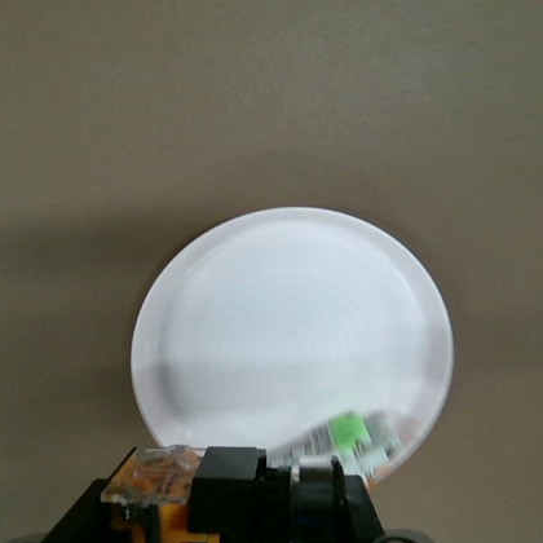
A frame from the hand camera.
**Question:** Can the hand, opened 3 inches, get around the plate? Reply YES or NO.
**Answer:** NO.

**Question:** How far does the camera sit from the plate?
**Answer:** Roughly 11.4 inches.

